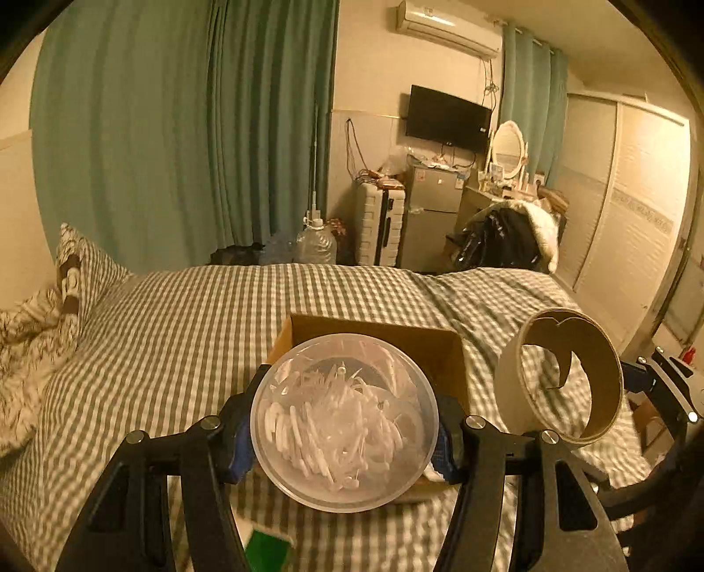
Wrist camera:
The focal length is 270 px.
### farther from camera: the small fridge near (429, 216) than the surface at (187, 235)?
Yes.

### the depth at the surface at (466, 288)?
59.4 centimetres.

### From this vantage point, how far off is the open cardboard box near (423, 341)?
32.9 centimetres.

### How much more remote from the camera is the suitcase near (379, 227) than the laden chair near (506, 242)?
64.1 centimetres.

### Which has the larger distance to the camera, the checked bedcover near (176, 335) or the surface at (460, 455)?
The checked bedcover near (176, 335).

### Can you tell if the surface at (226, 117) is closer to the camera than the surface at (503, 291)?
No.

